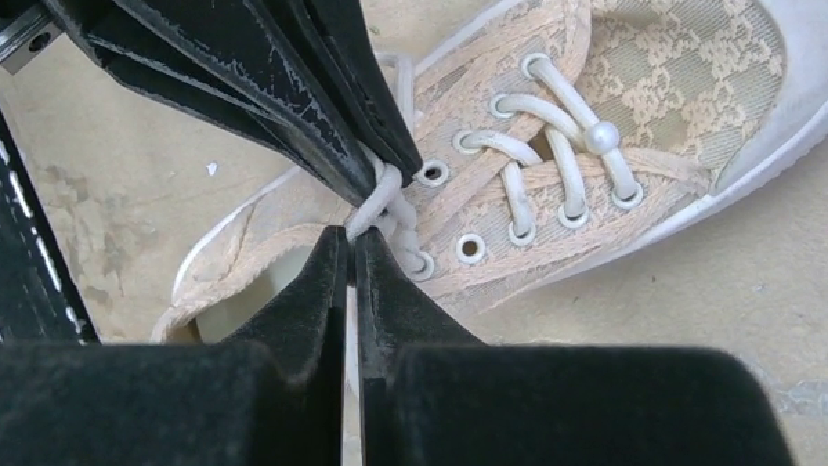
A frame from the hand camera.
Should the jaws be shifted right to match up with the shoe?
Yes
How far away does the shoe sit from the point where this was shot, in inches?
7.1
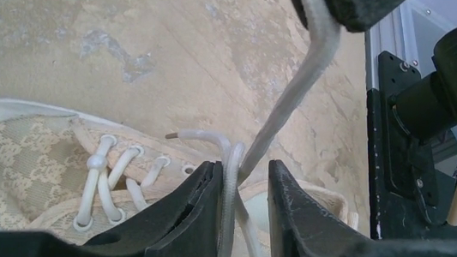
Should the jaws be shifted right to match up with the shoe near (2, 159)?
No
How far away does the shoe near (2, 159) sit from the point where this was shot, in inches?
7.1
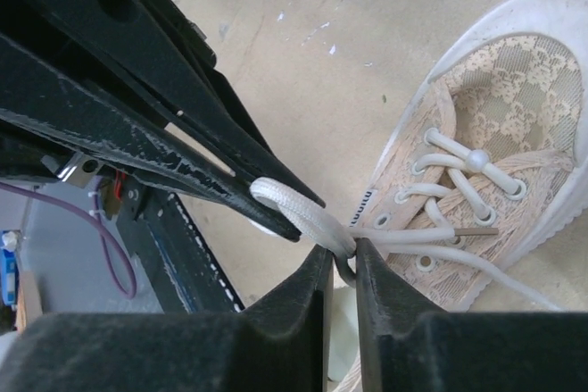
Should the jaws be shifted right to match up with the shoe?
Yes
How far away does the shoe sit from the point where this was shot, in inches?
6.6
